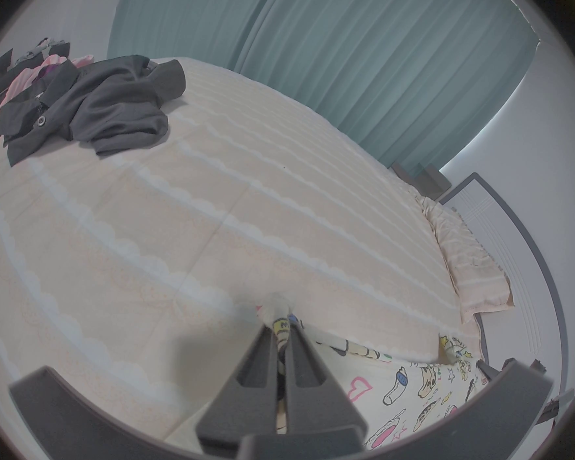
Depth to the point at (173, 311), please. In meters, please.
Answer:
It's roughly 0.099 meters from the lens.
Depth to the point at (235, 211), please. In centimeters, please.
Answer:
Estimated at 18.0 centimeters.
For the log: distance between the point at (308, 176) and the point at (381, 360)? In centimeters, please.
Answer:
About 29.9 centimeters.
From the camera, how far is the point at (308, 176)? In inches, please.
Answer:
It's 12.2 inches away.
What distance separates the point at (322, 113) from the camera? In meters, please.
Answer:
1.052 meters.
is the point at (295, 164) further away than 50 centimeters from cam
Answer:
No
